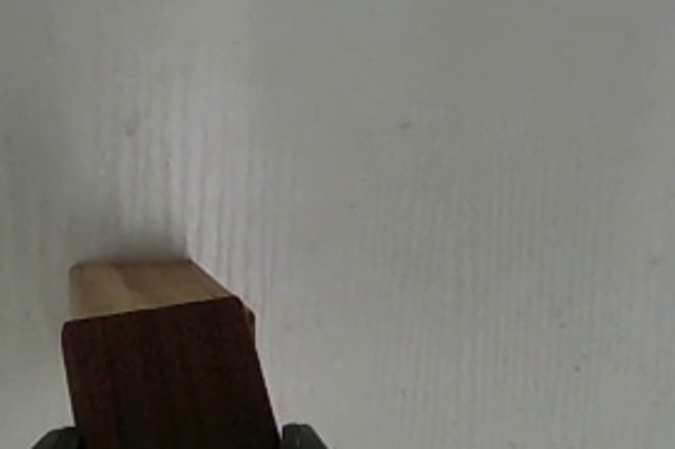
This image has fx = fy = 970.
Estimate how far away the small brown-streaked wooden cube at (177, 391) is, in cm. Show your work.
Physical size: about 2.8 cm
Opposite edges: (75, 409), (261, 378)
Size in the image = sqrt((261 - 75)^2 + (409 - 378)^2) = 189 px
Depth = focal length * physical size / size in the image = 970 * 2.8 / 189 = 14.4 cm
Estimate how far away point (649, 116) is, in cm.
24.2
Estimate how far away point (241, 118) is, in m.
0.221
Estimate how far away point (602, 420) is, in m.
0.259
